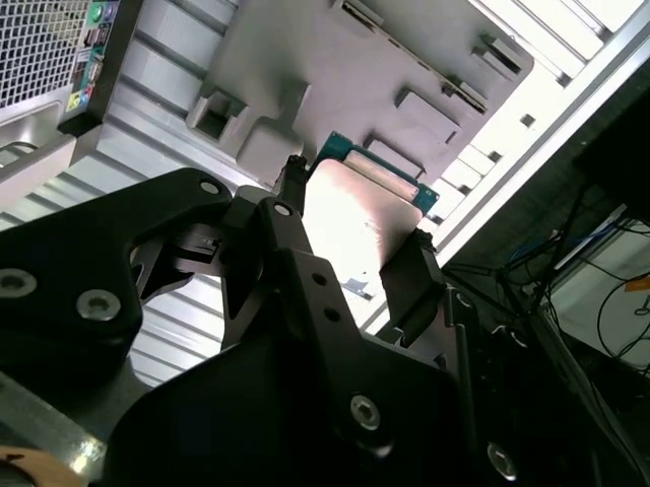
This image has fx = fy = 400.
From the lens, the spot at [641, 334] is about 54.8 inches away.
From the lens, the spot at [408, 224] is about 5.7 inches away.
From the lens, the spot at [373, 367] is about 2.8 inches away.
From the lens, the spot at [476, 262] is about 55.7 inches away.
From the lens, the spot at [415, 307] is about 5.1 inches away.
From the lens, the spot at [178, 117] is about 14.0 inches away.
